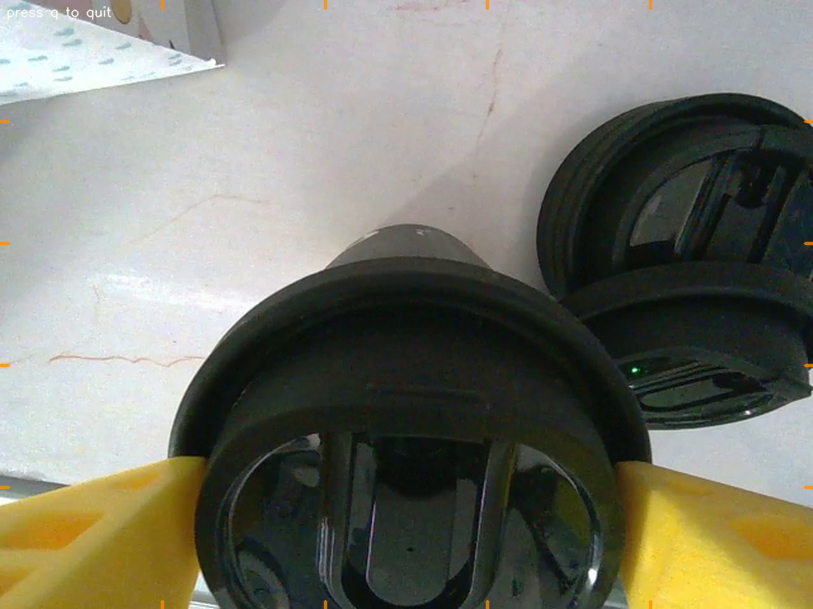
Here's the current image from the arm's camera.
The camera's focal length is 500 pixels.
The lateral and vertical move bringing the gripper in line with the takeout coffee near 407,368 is 0.001m to the left and 0.032m up.
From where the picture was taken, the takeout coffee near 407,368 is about 0.071m away.
